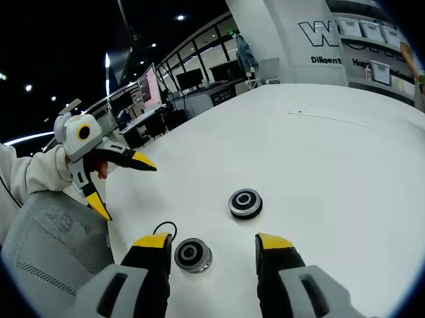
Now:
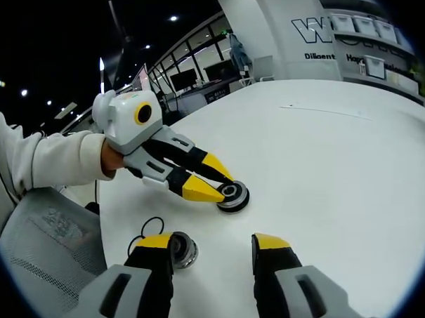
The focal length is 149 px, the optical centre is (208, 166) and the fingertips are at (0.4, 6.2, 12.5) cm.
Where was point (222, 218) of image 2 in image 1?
[236, 225]
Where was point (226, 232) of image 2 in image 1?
[239, 239]
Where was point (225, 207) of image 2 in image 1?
[239, 215]
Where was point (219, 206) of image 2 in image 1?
[233, 213]
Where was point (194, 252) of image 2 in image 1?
[209, 258]
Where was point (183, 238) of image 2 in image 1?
[199, 244]
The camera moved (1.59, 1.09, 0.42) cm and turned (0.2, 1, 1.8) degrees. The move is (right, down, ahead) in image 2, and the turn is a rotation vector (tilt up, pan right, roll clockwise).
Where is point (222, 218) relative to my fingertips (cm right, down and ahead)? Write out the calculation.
Match in image 1: (236, 225)
Lens distortion: too large to triangulate
Depth by eye ≈ 17.2 cm
Right of the camera ≈ 1.8 cm
Down from the camera ≈ 6.3 cm
From the fingertips = (right, down, depth) - fingertips = (1.8, 6.3, 17.2) - (0.4, 6.2, 12.5) = (1.4, 0.1, 4.7) cm
Between the fingers? no
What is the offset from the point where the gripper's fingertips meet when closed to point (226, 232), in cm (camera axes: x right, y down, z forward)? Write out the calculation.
Match in image 1: (239, 239)
Lens distortion: too large to triangulate
Depth by eye ≈ 15.4 cm
Right of the camera ≈ 2.0 cm
Down from the camera ≈ 7.5 cm
From the fingertips = (right, down, depth) - fingertips = (2.0, 7.5, 15.4) - (0.4, 6.2, 12.5) = (1.6, 1.3, 2.9) cm
Between the fingers? no
